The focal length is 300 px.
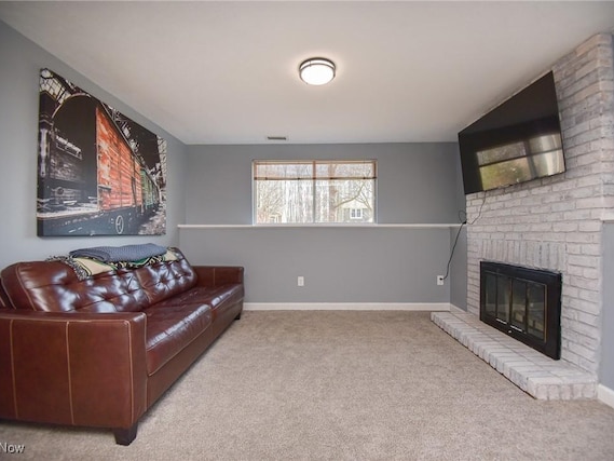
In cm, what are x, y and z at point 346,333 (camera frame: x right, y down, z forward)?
(41, 105, 303)

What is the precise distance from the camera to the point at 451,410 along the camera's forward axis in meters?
1.71

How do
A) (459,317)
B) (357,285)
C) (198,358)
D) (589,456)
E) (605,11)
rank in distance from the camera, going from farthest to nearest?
1. (357,285)
2. (459,317)
3. (198,358)
4. (605,11)
5. (589,456)

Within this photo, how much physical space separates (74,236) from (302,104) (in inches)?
85.8

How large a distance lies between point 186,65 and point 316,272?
9.05 ft

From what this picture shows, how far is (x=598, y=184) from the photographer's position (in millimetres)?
1821

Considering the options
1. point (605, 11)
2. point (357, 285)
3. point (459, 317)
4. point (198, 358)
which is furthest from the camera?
point (357, 285)

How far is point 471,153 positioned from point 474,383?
2156 mm

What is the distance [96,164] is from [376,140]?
3107mm

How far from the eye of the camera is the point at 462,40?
1.85 metres

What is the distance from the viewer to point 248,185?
407cm

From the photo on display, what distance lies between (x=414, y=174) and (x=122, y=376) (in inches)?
148

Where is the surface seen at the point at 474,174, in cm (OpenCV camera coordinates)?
(172, -58, 303)

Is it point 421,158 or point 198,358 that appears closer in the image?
point 198,358

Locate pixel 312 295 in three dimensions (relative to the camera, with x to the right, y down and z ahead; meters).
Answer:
(0.08, 0.88, 4.02)

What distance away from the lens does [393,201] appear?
3992 mm

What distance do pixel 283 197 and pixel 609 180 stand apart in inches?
125

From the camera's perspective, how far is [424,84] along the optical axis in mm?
2431

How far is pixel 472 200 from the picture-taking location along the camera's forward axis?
3.36 m

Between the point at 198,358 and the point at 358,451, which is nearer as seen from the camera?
the point at 358,451

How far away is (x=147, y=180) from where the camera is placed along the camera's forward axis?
10.3 ft

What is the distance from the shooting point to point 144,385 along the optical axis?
1.51 metres

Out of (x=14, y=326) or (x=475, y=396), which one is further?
(x=475, y=396)
